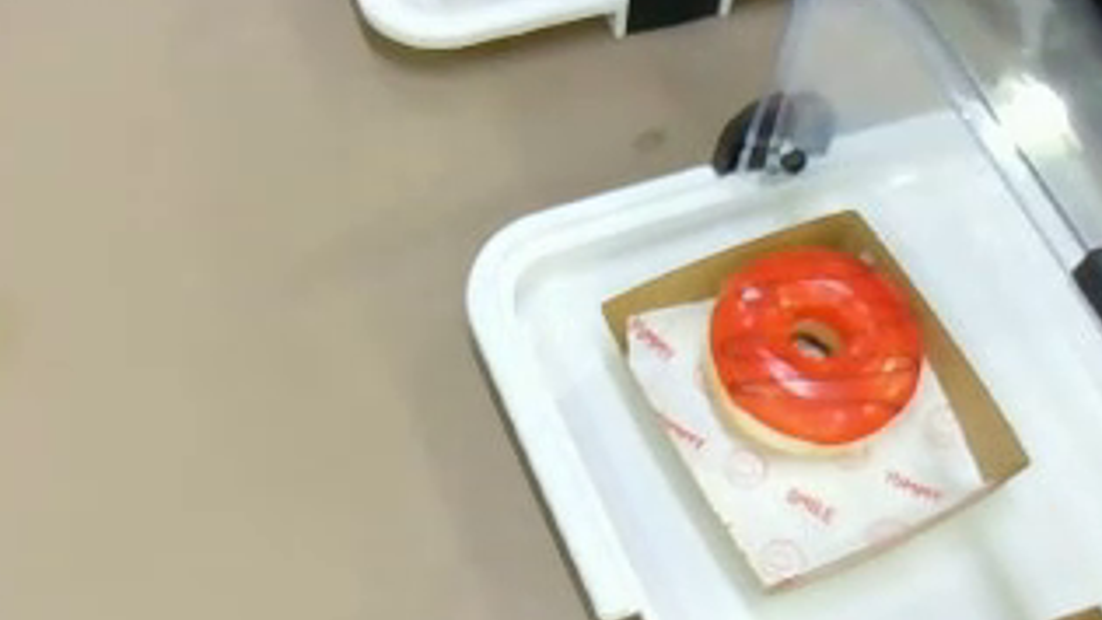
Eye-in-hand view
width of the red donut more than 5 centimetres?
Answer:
Yep.
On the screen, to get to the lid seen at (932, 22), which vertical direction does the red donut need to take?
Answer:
Up.
